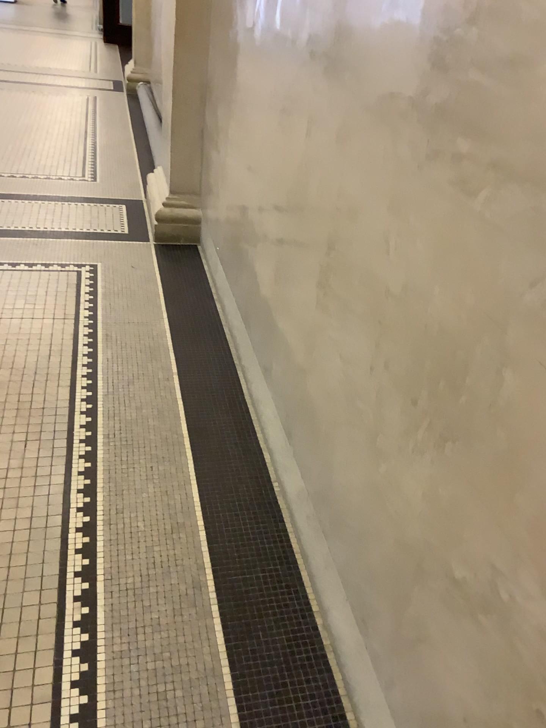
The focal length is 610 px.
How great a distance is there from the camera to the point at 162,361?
2650 millimetres

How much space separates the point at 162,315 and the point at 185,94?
130 centimetres

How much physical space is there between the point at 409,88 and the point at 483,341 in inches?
19.8

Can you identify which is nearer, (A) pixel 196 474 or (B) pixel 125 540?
(B) pixel 125 540

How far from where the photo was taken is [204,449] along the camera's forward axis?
7.26 ft

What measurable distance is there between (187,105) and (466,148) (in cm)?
277

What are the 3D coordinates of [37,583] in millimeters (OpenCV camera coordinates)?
(-653, 609, 1669)

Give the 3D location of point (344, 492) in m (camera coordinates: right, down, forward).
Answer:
(0.17, 0.32, 1.47)

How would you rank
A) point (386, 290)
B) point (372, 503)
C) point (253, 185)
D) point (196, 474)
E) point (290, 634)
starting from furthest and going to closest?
1. point (253, 185)
2. point (196, 474)
3. point (290, 634)
4. point (372, 503)
5. point (386, 290)

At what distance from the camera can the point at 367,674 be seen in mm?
1369

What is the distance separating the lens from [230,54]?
2.56 metres

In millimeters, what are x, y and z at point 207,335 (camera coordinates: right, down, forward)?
(-314, -124, 2854)

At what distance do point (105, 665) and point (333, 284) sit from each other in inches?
43.4

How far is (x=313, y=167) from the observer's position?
160cm

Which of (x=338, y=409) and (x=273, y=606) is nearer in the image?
(x=338, y=409)

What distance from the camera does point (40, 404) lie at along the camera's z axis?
2289mm

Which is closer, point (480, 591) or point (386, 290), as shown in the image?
point (480, 591)

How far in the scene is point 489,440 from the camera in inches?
35.3

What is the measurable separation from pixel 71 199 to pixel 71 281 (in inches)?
47.8

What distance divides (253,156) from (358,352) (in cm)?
115

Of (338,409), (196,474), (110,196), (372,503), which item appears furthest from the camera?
(110,196)

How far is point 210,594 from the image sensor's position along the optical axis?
5.58ft

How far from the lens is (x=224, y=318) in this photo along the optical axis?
9.34ft
